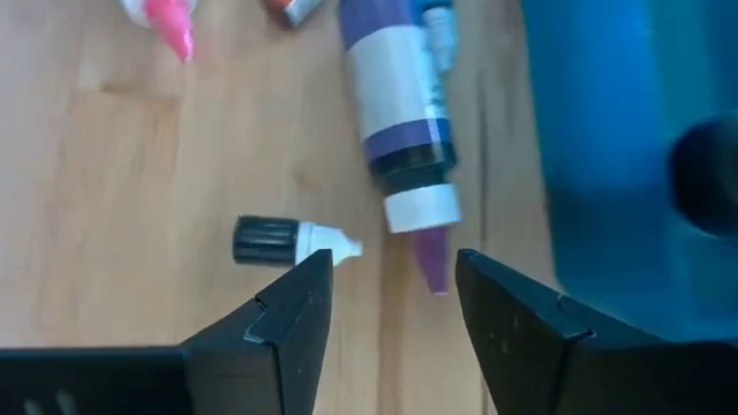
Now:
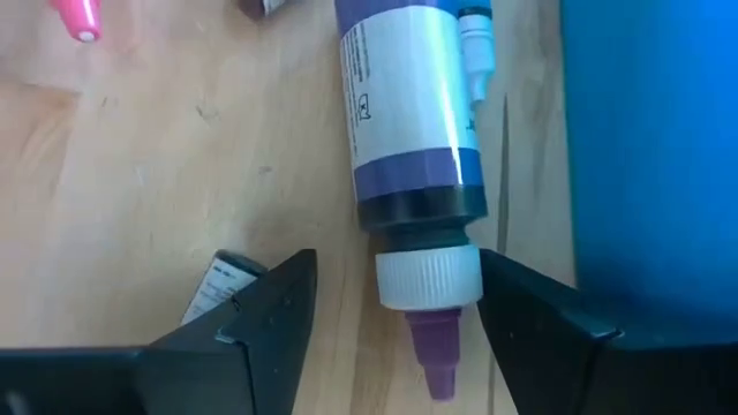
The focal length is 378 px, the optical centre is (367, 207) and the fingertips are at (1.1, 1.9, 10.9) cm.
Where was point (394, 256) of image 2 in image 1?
[396, 197]
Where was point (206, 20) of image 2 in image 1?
[256, 36]
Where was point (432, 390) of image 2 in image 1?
[431, 286]
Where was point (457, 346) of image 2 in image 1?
[446, 250]
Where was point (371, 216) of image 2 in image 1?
[377, 170]
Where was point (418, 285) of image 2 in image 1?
[414, 214]
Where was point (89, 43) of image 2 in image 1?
[187, 62]
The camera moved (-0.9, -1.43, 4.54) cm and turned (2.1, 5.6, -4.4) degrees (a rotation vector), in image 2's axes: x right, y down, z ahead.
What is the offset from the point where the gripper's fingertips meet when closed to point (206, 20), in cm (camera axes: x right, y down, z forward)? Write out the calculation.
Same point in image 1: (256, 36)
Lens distortion: small
Corrected for the turn = (256, 36) rotated by (-2.1, -5.6, 4.4) degrees = (230, 38)
Parallax in x = 230 - 206 = 24 px
Pixels from centre = 230 - 367 = -137 px
Depth = (focal length · move right - pixels from centre · move ahead) / parallax = (378 · (-0.9) - (-137) · 4.54) / 24 = (-340.2 - (-621.98)) / 24 = 281.78 / 24 = 11.7 cm
Right of the camera = (x - centre x) · depth / focal length = (206 - 367) · 11.7 / 378 = -5.0 cm
Down from the camera = (y - centre y) · depth / focal length = (20 - 207) · 11.7 / 378 = -5.8 cm
Offset = (right, down, depth) - fingertips = (-5.0, -5.8, 11.7) - (1.1, 1.9, 10.9) = (-6.1, -7.7, 0.8) cm
If I closed now, would that point be between the fingertips? no
